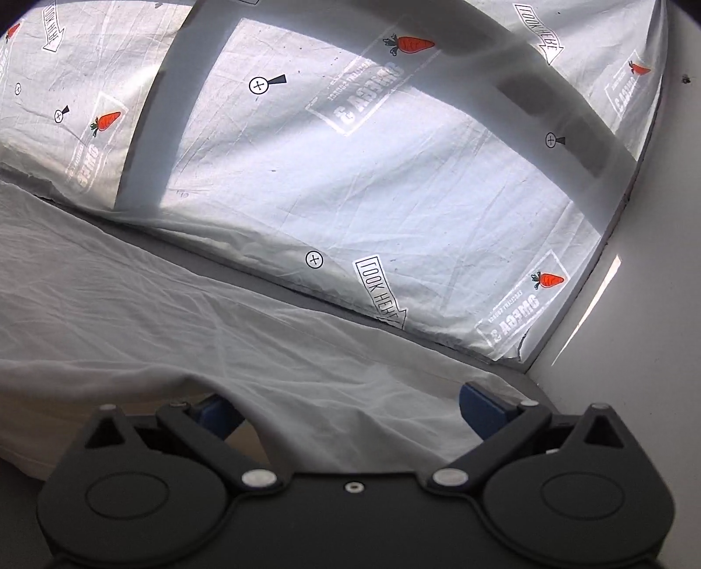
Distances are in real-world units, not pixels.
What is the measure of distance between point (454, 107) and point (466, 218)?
18.8 cm

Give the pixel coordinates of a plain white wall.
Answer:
[648,306]

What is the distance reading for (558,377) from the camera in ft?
1.931

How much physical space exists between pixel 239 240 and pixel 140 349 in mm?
290

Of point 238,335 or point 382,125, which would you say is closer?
point 238,335

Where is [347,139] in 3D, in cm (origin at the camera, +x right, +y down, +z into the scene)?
(-1.4, -23.6, 42.4)

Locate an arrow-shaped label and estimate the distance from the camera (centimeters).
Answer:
(378, 290), 55.7 centimeters

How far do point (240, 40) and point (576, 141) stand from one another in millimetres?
583

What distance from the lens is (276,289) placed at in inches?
18.91

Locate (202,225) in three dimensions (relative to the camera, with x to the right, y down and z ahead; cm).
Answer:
(-24.0, -12.2, 45.5)

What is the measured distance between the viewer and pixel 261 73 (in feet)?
1.169

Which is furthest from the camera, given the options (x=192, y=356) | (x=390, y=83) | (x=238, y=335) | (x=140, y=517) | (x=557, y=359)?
(x=557, y=359)

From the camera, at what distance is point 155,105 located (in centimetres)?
34.4

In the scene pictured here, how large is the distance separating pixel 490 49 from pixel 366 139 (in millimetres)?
262

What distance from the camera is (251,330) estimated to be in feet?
1.078

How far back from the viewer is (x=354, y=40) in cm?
34.6

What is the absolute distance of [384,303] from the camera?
0.556 m

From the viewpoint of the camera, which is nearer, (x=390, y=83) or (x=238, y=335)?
(x=238, y=335)

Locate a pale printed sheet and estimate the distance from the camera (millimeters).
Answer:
[394,174], 466 millimeters

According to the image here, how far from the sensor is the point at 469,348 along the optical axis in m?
0.607
